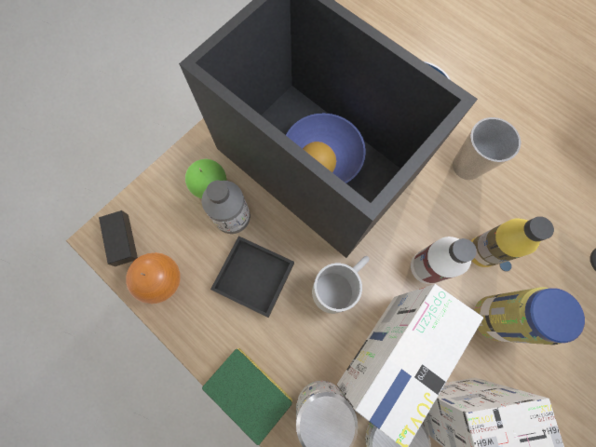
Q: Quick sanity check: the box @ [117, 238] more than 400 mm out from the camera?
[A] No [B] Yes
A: B
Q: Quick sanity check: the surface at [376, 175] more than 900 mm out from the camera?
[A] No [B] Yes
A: A
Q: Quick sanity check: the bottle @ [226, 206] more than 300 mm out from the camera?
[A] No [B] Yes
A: B
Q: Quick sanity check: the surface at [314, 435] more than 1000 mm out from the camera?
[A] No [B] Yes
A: A
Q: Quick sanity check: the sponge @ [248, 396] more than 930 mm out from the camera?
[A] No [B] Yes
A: A
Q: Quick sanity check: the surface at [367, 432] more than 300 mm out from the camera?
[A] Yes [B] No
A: A
